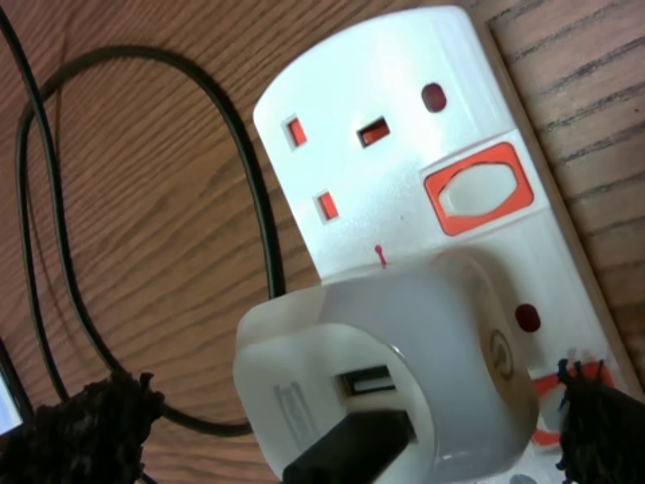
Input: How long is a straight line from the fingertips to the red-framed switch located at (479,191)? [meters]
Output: 0.05 meters.
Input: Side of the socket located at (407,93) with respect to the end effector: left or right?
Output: Right.
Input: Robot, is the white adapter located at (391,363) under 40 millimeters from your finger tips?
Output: Yes.
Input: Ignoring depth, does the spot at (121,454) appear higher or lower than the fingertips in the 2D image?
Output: Lower.
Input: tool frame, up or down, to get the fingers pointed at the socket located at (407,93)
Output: Up.
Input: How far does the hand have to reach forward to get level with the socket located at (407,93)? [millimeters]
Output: 35 millimeters.
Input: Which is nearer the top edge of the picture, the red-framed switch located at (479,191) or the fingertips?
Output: The red-framed switch located at (479,191).
